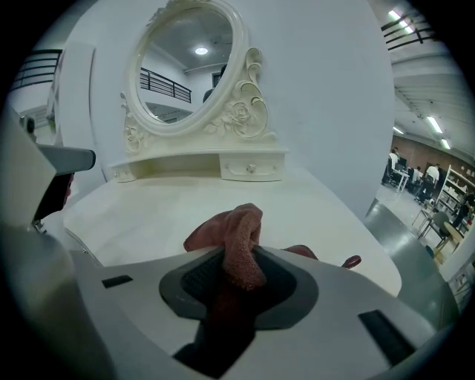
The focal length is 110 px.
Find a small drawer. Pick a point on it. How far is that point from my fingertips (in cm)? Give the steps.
Where the fingertips would meet: at (232, 243), depth ≈ 10.7 cm
Small drawer: at (238, 166), depth ≈ 29.0 cm
Forward = object depth − fingertip depth = 29.0 − 10.7 = 18.3 cm
Right of the fingertips ≈ 0.5 cm
Down from the fingertips ≈ -11.6 cm
Straight-line distance = √(forward² + right² + down²) = √(18.3² + 0.5² + (-11.6)²) = 21.7 cm
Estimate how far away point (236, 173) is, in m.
0.30
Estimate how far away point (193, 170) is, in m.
0.42
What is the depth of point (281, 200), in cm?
22.1
